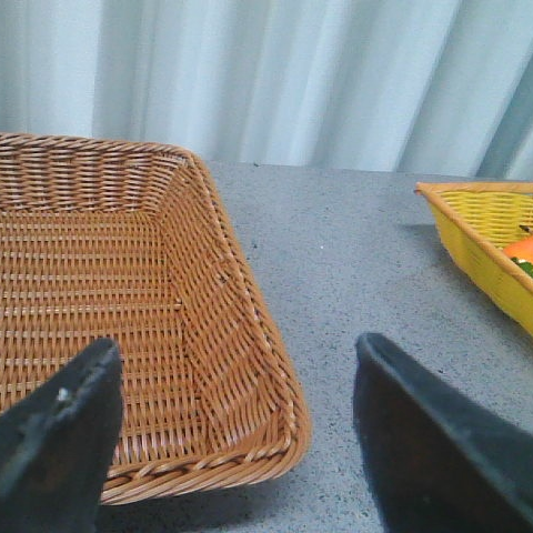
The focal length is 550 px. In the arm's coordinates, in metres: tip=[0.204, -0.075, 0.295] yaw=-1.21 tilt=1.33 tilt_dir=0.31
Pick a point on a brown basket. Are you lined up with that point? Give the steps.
Brown basket: at (30, 247)
Spot straight below the gripper: below the picture
Offset right in the picture ~ -0.119 m
Offset up in the picture ~ 0.276 m
Picture right, in the arm's axes = (cos(yaw), sin(yaw)) = (cos(-1.21), sin(-1.21)) = (0.353, -0.936)
Picture up, in the arm's axes = (-sin(yaw), cos(yaw)) = (0.936, 0.353)
Move = offset right * picture right + offset up * picture up = -0.119 * (0.353, -0.936) + 0.276 * (0.936, 0.353) = (0.216, 0.209) m
Target = tip + move = (0.204, -0.075) + (0.216, 0.209) = (0.420, 0.134) m
Distance to move = sqrt(0.216**2 + 0.209**2) = 0.301 m
Lined up (within 0.02 m)? 0.301 >= 0.02, so no
